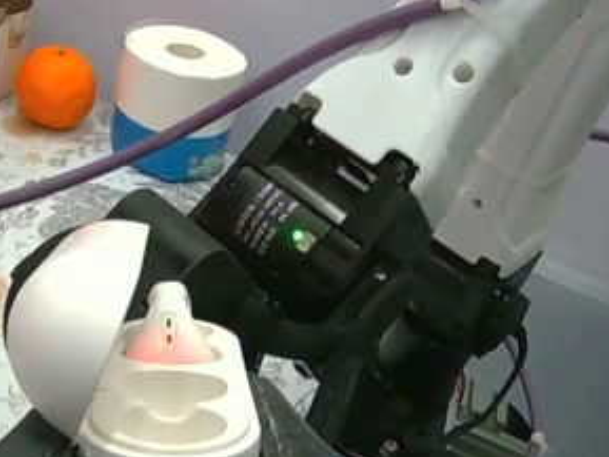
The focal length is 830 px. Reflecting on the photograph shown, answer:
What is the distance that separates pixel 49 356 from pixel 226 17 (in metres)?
0.764

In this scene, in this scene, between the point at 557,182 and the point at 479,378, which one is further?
the point at 479,378

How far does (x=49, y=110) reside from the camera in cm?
74.6

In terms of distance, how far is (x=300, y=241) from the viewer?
0.307 m

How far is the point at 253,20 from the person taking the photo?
82.6 centimetres

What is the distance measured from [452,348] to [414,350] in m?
0.026

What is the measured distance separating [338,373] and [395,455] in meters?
0.071

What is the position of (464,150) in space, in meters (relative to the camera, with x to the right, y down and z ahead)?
(0.059, -0.029, 0.328)

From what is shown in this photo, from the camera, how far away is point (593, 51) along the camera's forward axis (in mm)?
435

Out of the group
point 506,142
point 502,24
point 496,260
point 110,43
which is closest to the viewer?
point 502,24

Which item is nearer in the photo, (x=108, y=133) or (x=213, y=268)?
(x=213, y=268)

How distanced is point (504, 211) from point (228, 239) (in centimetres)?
22.8

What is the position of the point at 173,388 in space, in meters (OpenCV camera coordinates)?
(-0.017, 0.021, 0.107)

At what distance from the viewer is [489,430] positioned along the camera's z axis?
1.996ft

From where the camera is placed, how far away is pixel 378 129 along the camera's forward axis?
31.3 cm

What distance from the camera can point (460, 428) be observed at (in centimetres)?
59.5

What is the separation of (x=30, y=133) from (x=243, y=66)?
0.679 ft

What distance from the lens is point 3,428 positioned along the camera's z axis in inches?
18.41

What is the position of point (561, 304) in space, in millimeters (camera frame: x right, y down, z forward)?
(239, 73, 819)

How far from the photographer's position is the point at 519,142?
473 millimetres

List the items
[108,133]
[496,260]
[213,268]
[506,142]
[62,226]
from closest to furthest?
[213,268]
[506,142]
[496,260]
[62,226]
[108,133]

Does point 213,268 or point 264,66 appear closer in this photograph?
point 213,268
